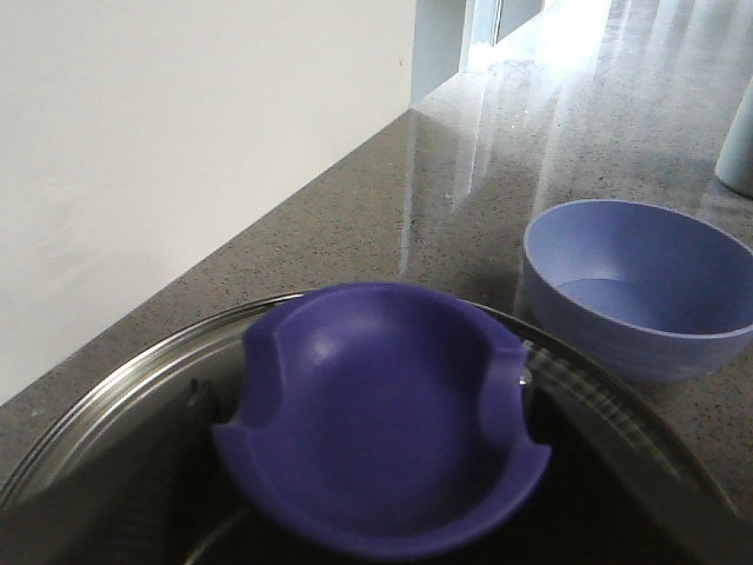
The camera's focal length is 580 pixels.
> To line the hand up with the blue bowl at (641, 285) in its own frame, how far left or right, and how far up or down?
200 millimeters right; 98 millimeters down
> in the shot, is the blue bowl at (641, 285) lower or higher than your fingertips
higher
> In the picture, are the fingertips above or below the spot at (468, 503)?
above
